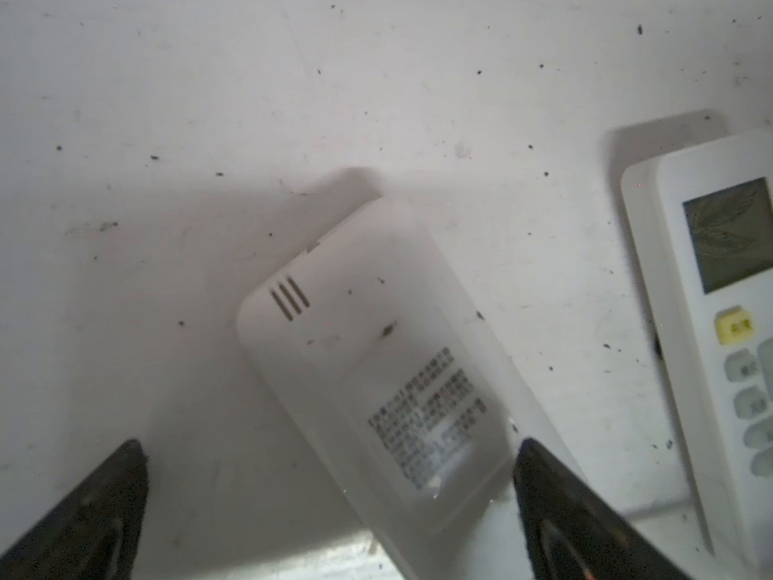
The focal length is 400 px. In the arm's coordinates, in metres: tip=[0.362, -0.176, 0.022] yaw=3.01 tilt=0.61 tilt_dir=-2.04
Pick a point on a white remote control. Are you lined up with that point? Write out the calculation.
White remote control: at (751, 366)
Spot straight below the gripper: (325, 460)
Error right in the image ≈ 0.128 m
Error up in the image ≈ 0.015 m
Image right, in the arm's axes = (cos(yaw), sin(yaw)) = (cos(3.01), sin(3.01)) = (-0.991, 0.131)
Image up, in the arm's axes = (-sin(yaw), cos(yaw)) = (-0.131, -0.991)
Move = error right × image right + error up × image up = 0.128 × (-0.991, 0.131) + 0.015 × (-0.131, -0.991) = (-0.129, 0.002) m
Goal = tip + move = (0.362, -0.176) + (-0.129, 0.002) = (0.233, -0.174) m
Distance to move = √((-0.129)² + 0.002²) = 0.129 m
Lined up (within 0.02 m)? 0.129 ≥ 0.02, so no
